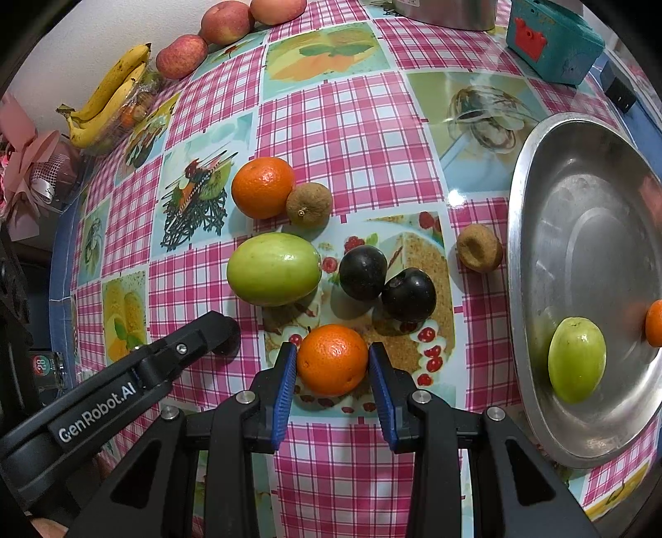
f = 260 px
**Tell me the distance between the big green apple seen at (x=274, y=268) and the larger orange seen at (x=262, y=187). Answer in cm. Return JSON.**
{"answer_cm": 4.9}

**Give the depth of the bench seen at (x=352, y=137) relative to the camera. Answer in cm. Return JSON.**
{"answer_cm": 15.0}

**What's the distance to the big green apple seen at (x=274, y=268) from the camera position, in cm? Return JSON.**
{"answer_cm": 11.9}

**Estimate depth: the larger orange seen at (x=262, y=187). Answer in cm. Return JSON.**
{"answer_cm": 13.0}

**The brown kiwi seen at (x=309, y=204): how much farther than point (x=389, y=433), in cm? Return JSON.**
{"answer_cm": 6.0}

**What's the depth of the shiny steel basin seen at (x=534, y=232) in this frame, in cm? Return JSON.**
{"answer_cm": 11.0}

